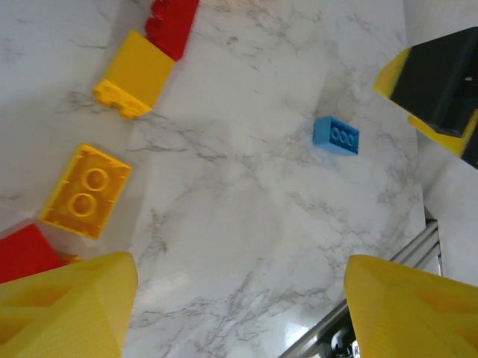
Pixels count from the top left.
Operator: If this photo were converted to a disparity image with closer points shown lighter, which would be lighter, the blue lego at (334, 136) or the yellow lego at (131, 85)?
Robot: the yellow lego
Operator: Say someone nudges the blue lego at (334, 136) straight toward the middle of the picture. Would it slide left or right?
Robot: left
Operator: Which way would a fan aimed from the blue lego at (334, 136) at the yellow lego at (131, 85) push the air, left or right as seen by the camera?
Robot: left
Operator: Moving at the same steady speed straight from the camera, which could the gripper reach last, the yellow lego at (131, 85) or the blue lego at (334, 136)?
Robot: the blue lego
